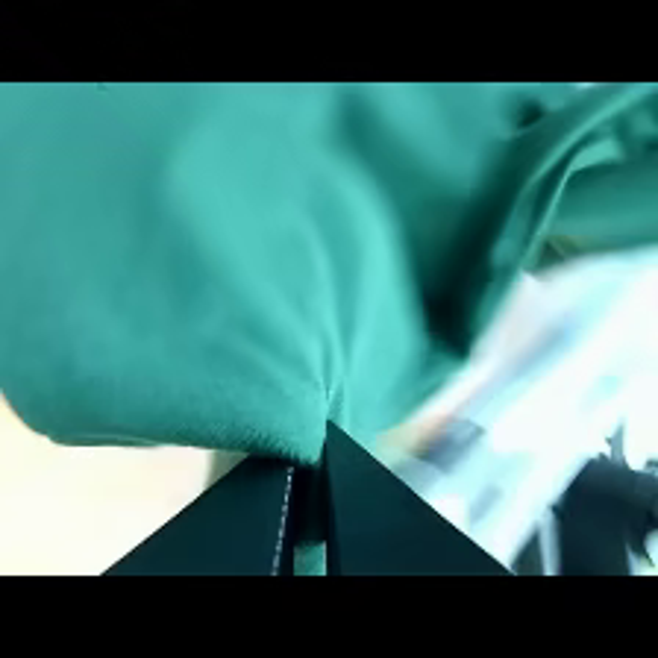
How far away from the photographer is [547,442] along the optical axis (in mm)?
704

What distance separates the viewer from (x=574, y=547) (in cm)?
69.6

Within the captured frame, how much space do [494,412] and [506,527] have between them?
0.344ft

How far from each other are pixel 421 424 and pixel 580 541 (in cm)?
25.1

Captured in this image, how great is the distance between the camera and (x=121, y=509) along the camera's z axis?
339 millimetres

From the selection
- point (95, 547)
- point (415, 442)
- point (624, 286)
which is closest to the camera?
point (95, 547)

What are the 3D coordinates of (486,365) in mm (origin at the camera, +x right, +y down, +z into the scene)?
(157, 22, 618)

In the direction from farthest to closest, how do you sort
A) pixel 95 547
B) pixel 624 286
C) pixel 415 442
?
pixel 624 286
pixel 415 442
pixel 95 547

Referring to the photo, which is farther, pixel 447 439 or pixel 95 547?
pixel 447 439

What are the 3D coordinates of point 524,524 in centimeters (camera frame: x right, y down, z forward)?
(20.1, 17.0, 65.2)

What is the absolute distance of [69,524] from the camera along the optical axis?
12.55 inches

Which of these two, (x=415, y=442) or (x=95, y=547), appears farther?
(x=415, y=442)

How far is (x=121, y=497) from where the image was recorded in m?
0.338

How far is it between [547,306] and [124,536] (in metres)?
0.484

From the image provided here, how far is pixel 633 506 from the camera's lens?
641mm

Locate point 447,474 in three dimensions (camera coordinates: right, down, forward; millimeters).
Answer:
(117, 111, 583)

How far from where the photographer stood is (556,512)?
2.278 ft

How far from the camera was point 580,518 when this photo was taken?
0.677 metres

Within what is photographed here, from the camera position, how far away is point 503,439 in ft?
2.080

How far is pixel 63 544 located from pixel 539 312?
49.8 centimetres

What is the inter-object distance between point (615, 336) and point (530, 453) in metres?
0.201

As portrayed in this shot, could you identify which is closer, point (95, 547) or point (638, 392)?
point (95, 547)

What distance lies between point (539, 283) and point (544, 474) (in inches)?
7.27
